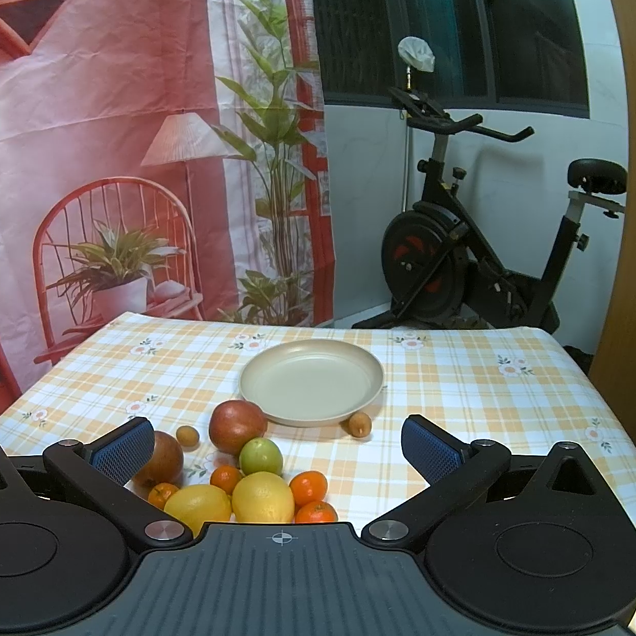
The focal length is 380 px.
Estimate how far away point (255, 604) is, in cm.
4.1
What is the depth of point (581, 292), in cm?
109.4
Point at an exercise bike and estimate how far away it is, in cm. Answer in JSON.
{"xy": [441, 264], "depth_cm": 137.7}
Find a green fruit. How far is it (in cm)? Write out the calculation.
Location: (259, 455)
Edge pixels: (239, 456), (281, 455)
Span in pixels = sqrt((281 - 239)**2 + (456 - 455)**2) = 42 px
True span ~ 4.3 cm
Distance from the camera = focal length * true span / span in pixels = 380 * 4.3 / 42 = 38.9 cm
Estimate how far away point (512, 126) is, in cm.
113.3
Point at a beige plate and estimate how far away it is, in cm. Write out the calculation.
Location: (313, 381)
Edge pixels: (240, 391), (383, 374)
Span in pixels = sqrt((383 - 240)**2 + (391 - 374)**2) = 144 px
True span ~ 19.6 cm
Distance from the camera = focal length * true span / span in pixels = 380 * 19.6 / 144 = 51.7 cm
